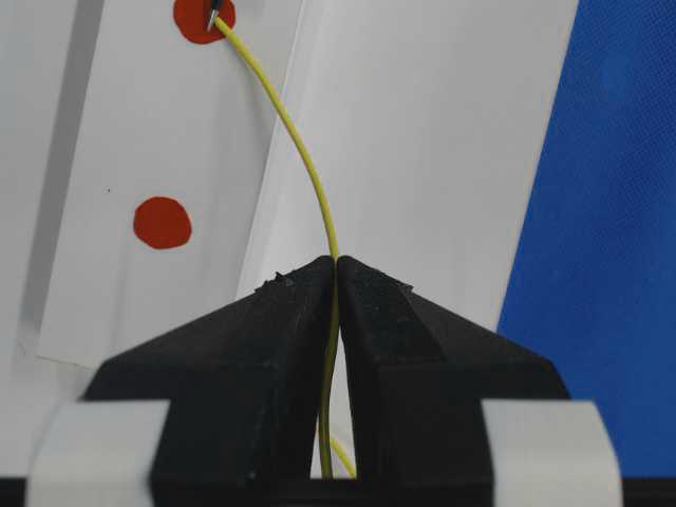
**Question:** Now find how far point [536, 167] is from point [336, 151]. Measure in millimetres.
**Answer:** 68 mm

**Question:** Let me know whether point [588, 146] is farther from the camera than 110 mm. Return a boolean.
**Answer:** true

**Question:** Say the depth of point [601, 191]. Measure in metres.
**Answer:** 0.233 m

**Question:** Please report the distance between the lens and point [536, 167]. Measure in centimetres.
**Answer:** 22.7 cm

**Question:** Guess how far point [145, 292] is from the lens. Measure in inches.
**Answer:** 8.0 in

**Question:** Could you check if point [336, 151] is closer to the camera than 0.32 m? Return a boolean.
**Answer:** true

